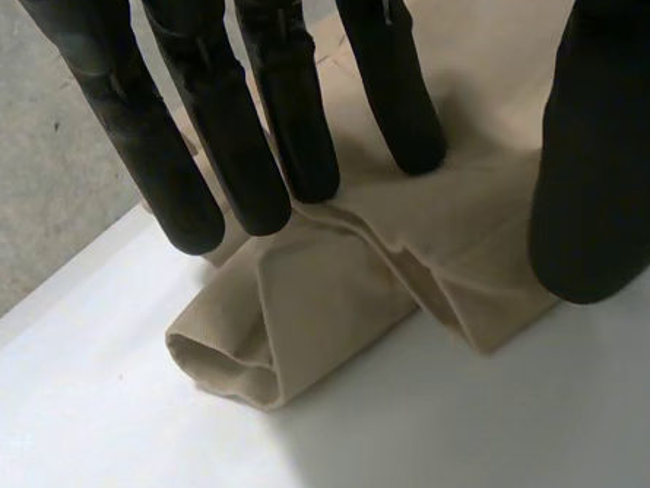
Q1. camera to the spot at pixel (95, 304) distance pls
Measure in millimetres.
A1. The spot at pixel (95, 304) sits about 473 millimetres away.

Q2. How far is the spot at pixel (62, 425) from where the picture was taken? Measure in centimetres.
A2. 37.9 centimetres.

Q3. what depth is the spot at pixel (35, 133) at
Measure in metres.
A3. Close to 0.546 metres.

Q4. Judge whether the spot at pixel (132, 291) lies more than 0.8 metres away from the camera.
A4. no

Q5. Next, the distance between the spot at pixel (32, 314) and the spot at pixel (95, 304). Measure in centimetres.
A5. 9.3 centimetres

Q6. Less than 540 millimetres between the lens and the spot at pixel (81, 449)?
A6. yes

